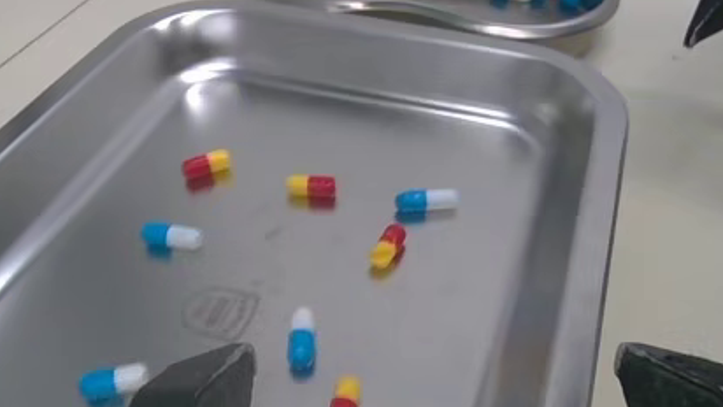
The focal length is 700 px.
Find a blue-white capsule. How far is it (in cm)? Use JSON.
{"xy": [109, 383], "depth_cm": 19.5}
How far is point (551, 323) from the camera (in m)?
0.193
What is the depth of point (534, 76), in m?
0.275
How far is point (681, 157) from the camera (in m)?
0.270
